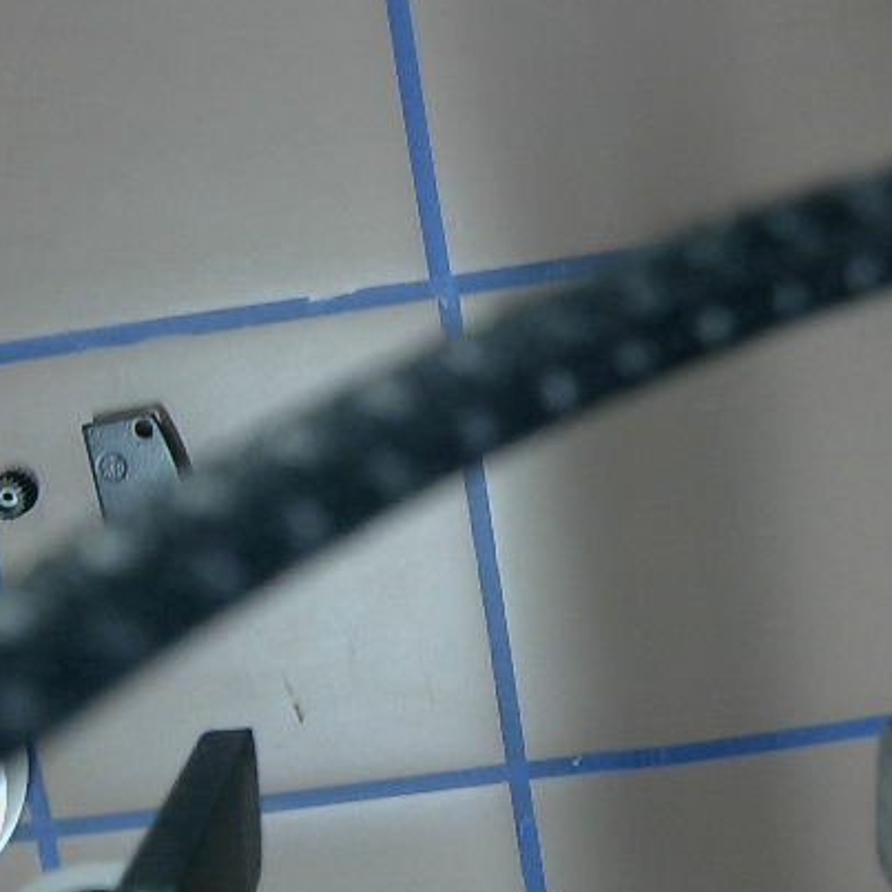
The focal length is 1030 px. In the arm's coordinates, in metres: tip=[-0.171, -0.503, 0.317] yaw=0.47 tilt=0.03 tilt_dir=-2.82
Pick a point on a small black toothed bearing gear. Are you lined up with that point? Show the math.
Small black toothed bearing gear: at (12, 488)
Where the gripper would land: (531, 428)
Gap right in the picture ≈ -0.246 m
Gap up in the picture ≈ -0.024 m
Picture right, in the arm's axes = (cos(yaw), sin(yaw)) = (cos(0.47), sin(0.47)) = (0.892, 0.453)
Picture up, in the arm's axes = (-sin(yaw), cos(yaw)) = (-0.453, 0.892)
Move = gap right · picture right + gap up · picture up = -0.246 · (0.892, 0.453) + (-0.024) · (-0.453, 0.892) = (-0.209, -0.133) m
New position = tip + move = (-0.171, -0.503) + (-0.209, -0.133) = (-0.380, -0.636) m
Distance to move = √((-0.209)² + (-0.133)²) = 0.248 m
Lined up (within 0.02 m)? 0.248 ≥ 0.02, so no
